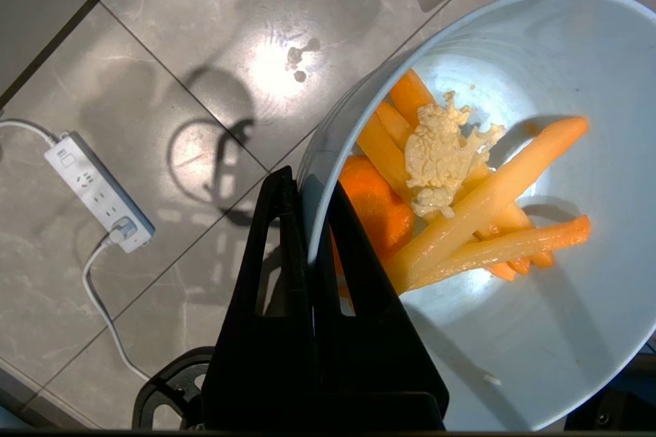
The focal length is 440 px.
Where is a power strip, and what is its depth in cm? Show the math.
Location: (72, 159)
Edge pixels: (58, 142), (145, 244)
Span in pixels = √((145 - 58)² + (244 - 142)²) = 134 px
Physical span ≈ 21.0 cm
Distance = focal length × physical span / span in pixels = 440 × 21.0 / 134 = 69.0 cm
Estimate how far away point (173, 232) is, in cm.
76.4
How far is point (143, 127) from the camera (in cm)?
70.8
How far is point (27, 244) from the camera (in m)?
0.750
